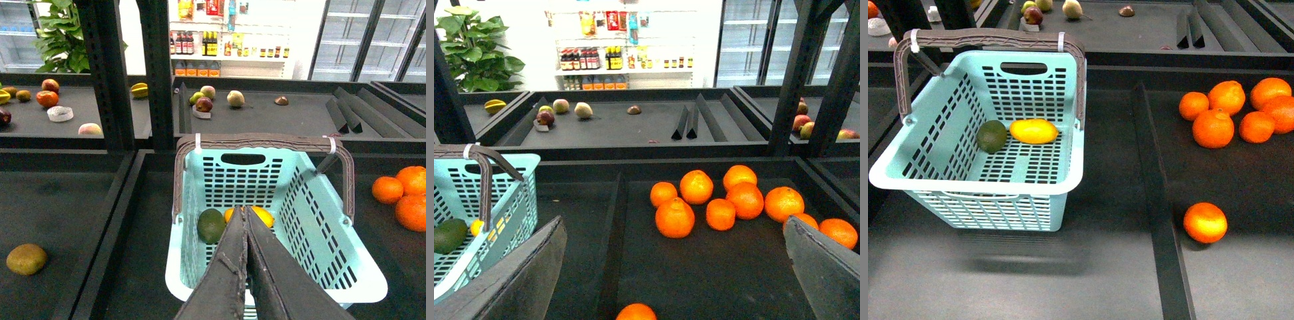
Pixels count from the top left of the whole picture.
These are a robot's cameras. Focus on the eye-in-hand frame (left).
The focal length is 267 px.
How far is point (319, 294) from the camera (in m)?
0.062
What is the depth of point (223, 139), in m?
0.406
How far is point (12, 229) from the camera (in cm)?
62.8
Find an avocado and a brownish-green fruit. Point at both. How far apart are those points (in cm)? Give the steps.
Avocado: at (212, 226), depth ≈ 57.5 cm
Brownish-green fruit: at (27, 259), depth ≈ 52.6 cm
Gap across the image ≈ 37.4 cm
Depth gap = 57.5 - 52.6 = 4.9 cm
Total distance = √(gap across the image² + depth gap²) = √(37.4² + 4.9²) = 37.7 cm
